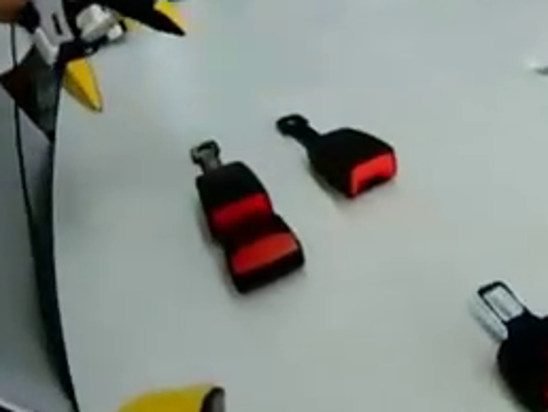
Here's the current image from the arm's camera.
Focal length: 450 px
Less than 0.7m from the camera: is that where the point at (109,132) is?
Yes.
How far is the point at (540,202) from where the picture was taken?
Approximately 0.309m.
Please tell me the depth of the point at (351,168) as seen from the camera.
0.339m, roughly.
